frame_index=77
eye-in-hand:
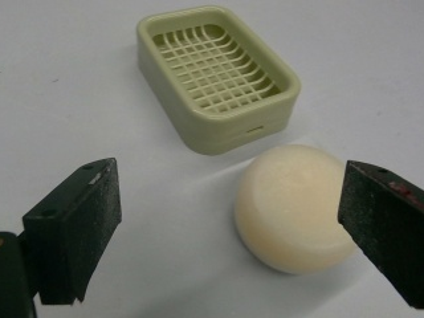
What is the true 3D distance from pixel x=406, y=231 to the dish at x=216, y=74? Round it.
7 inches
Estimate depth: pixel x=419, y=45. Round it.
12 inches
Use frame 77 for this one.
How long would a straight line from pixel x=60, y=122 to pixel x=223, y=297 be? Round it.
6 inches
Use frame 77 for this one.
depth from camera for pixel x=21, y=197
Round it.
6 inches
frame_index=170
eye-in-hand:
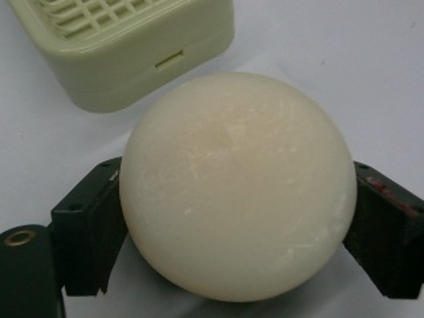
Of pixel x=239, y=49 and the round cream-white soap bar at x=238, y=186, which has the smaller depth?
the round cream-white soap bar at x=238, y=186
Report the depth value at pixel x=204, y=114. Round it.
3 inches
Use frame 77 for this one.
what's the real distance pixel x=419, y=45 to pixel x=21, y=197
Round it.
15 inches
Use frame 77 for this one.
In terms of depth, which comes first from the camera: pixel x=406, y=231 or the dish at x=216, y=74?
pixel x=406, y=231
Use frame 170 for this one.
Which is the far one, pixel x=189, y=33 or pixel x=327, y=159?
pixel x=189, y=33
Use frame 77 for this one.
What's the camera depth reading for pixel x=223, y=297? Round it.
6 inches
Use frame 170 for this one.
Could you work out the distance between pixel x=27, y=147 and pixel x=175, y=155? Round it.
3 inches
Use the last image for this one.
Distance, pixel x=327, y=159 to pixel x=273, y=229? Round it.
1 inch
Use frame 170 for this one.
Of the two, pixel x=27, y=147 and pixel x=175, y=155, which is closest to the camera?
pixel x=175, y=155
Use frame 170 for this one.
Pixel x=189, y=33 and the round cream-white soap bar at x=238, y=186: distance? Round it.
3 inches
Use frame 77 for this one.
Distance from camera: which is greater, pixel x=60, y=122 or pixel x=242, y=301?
pixel x=60, y=122
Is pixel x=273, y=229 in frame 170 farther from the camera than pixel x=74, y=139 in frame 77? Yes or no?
no
